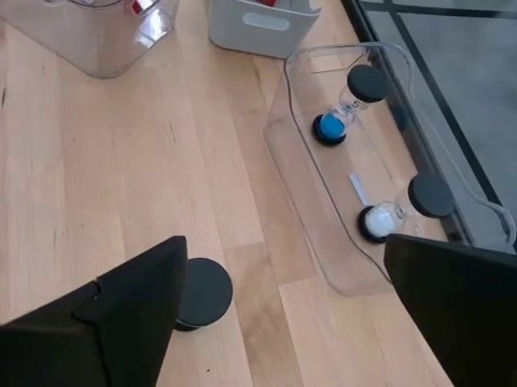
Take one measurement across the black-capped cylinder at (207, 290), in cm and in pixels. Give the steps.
Physical size ≈ 4.5 cm
Edges: (200, 327), (213, 260)
Apparent size = √((213 − 200)² + (327 − 260)²) = 68 px
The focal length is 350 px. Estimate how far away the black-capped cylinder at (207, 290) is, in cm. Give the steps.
Distance from the camera = focal length × physical size / apparent size = 350 × 4.5 / 68 = 23.2 cm
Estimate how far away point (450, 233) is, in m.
0.446
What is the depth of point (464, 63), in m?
2.095
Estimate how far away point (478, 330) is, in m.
0.070
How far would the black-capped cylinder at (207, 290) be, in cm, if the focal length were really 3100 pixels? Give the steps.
Distance from the camera = focal length × physical size / apparent size = 3100 × 4.5 / 68 = 205.1 cm
